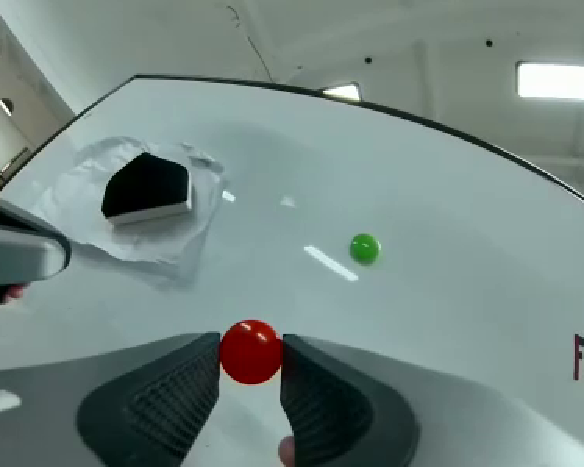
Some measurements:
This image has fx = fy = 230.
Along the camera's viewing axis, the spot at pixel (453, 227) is 0.268 meters out.
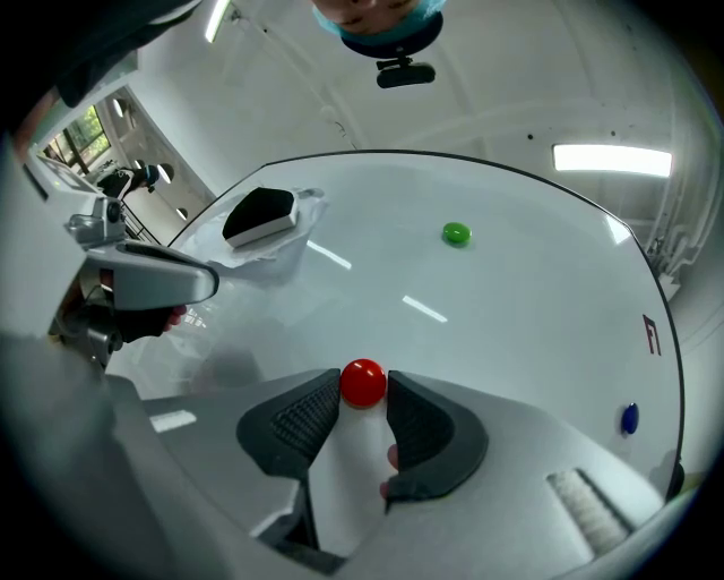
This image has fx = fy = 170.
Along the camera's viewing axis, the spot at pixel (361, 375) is 0.113 meters out.
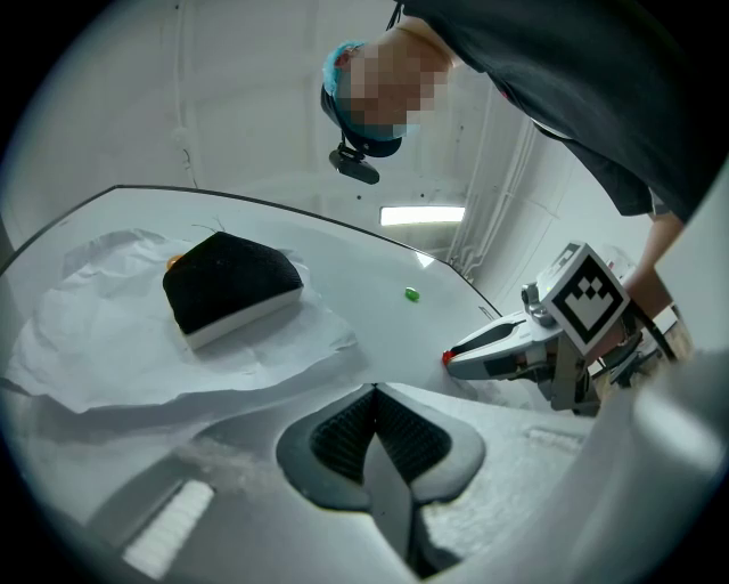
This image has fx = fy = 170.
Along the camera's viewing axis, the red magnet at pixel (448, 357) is 0.200 meters out.
